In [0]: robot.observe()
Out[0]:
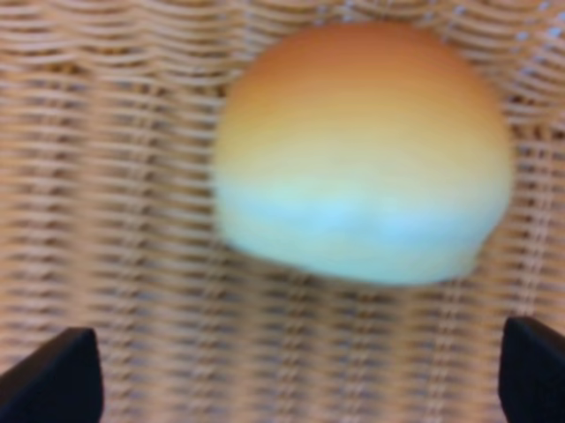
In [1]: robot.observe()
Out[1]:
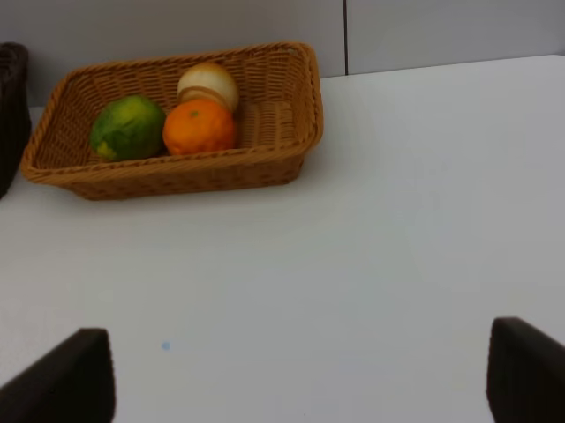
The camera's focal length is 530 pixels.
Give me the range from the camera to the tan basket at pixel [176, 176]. approximately 0.518 metres
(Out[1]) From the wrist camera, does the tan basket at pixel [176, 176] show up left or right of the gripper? left
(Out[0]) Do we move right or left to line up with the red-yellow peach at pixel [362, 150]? right
